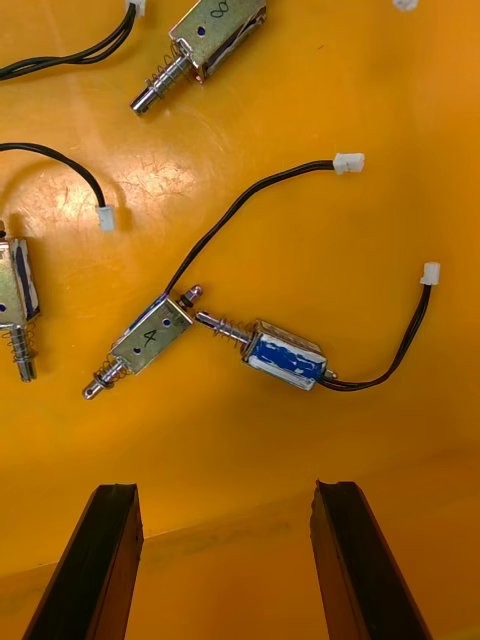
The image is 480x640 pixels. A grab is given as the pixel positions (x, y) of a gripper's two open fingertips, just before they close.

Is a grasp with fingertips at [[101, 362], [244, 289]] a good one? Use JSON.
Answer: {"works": true}

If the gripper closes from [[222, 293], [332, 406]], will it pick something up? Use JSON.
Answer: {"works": false, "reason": "slips"}

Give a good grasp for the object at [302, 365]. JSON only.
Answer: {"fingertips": [[244, 385], [314, 315]]}

